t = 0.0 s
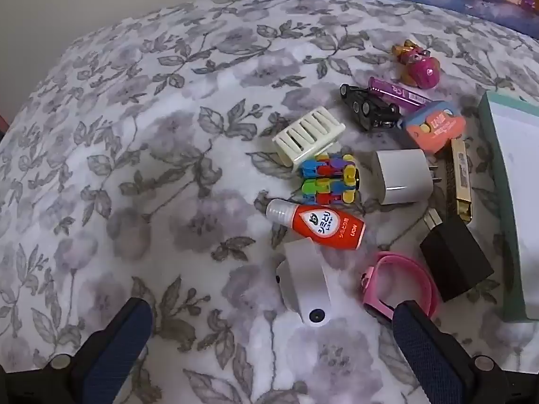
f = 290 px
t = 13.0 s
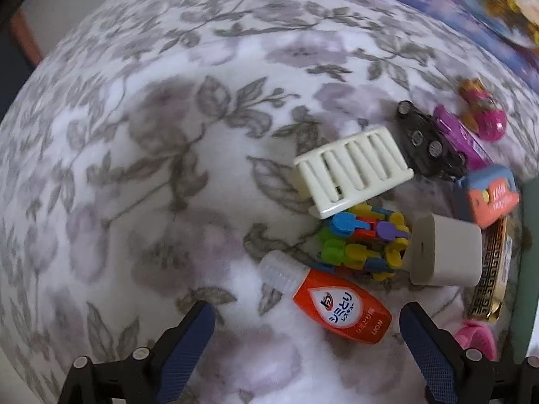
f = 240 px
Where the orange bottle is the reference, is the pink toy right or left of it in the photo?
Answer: right
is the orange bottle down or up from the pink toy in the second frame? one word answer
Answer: down
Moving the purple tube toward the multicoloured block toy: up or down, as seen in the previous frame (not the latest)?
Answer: down
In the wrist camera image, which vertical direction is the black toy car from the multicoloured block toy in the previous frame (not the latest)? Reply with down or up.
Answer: up
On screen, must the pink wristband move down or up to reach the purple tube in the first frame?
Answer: up
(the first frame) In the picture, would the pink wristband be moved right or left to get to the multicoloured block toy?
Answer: left
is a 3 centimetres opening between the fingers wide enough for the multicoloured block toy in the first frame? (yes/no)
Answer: no
